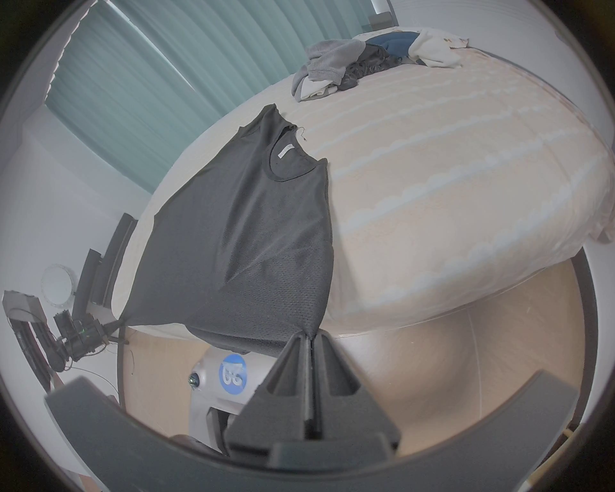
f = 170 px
[request] Which is farther from the spot the photo was taken from, the surface at x=326, y=129 or the surface at x=360, y=305? Reply in plain English.
[reply] The surface at x=326, y=129 is further away.
[request] Which is farther from the spot the photo was taken from, the surface at x=176, y=149 or the surface at x=371, y=305? Reply in plain English.
[reply] The surface at x=176, y=149 is further away.
[request] Which is farther from the spot the photo was taken from, the surface at x=298, y=288 or the surface at x=278, y=222? Reply in plain English.
[reply] The surface at x=278, y=222 is further away.
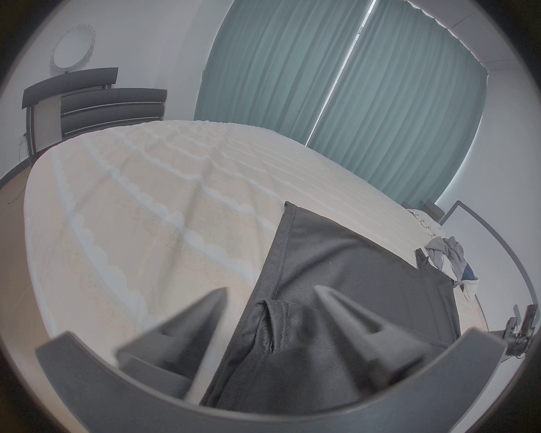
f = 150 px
[request] Which is farther from the spot the photo was taken from, the surface at x=380, y=212 or the surface at x=346, y=156? Reply in plain English.
[reply] The surface at x=346, y=156 is further away.
[request] Which is farther from the spot the photo was taken from, the surface at x=169, y=132 or the surface at x=211, y=275? Reply in plain English.
[reply] The surface at x=169, y=132 is further away.
[request] Which is farther from the spot the photo was taken from, the surface at x=318, y=269 or the surface at x=158, y=243? Reply in plain English.
[reply] The surface at x=318, y=269 is further away.
